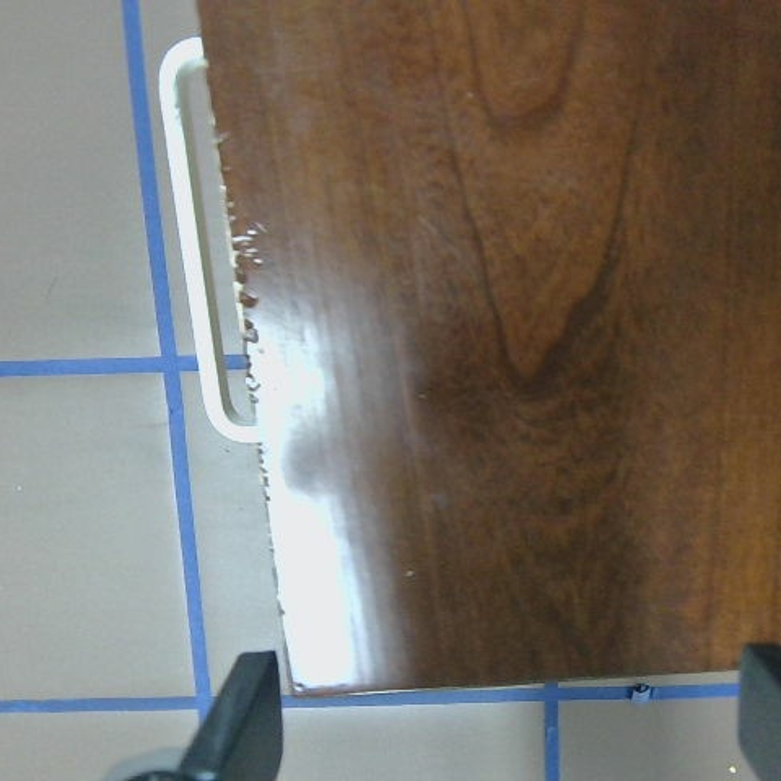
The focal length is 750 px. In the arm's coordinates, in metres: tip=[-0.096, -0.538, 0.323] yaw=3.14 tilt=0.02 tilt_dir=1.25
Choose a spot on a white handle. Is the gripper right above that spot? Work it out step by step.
White handle: pixel (183, 61)
Going straight down, the gripper lands at: (483, 506)
Gap right in the image ≈ -0.116 m
Gap up in the image ≈ 0.173 m
Image right, in the arm's axes = (cos(yaw), sin(yaw)) = (cos(3.14), sin(3.14)) = (-1.000, 0.002)
Image up, in the arm's axes = (-sin(yaw), cos(yaw)) = (-0.002, -1.000)
Move = gap right × image right + gap up × image up = -0.116 × (-1.000, 0.002) + 0.173 × (-0.002, -1.000) = (0.116, -0.173) m
Goal = tip + move = (-0.096, -0.538) + (0.116, -0.173) = (0.020, -0.711) m
Length of the move = √(0.116² + (-0.173)²) = 0.208 m
Lined up (within 0.02 m)? 0.208 ≥ 0.02, so no
